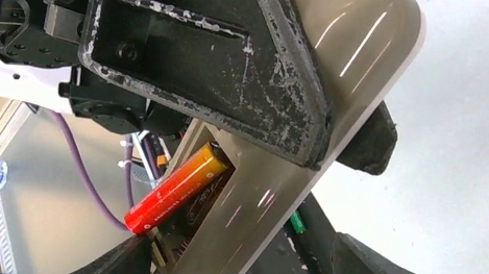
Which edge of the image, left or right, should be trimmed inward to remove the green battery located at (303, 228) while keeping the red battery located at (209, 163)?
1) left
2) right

2)

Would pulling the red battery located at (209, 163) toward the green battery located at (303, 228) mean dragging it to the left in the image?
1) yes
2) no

2)

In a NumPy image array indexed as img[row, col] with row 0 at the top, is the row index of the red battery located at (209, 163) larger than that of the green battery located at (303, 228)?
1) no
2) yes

1)

